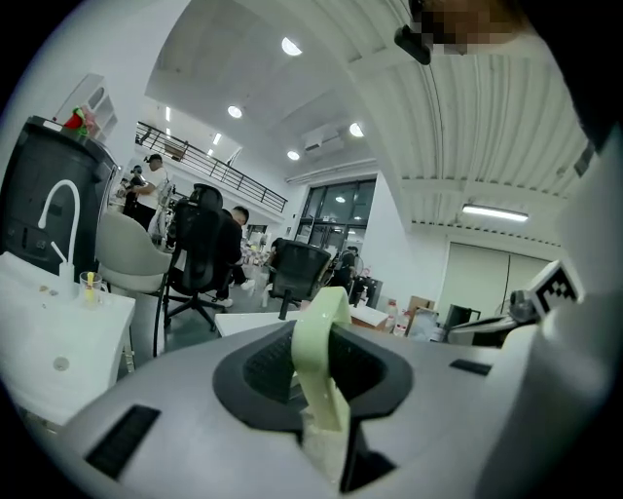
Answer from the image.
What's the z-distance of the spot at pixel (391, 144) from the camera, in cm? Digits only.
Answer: 143.3
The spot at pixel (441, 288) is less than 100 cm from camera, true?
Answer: no
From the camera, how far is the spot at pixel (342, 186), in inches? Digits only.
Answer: 225.4
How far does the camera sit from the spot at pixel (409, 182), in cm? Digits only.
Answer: 198.2
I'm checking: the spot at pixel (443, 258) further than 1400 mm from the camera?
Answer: yes
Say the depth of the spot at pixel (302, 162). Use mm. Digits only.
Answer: 6301
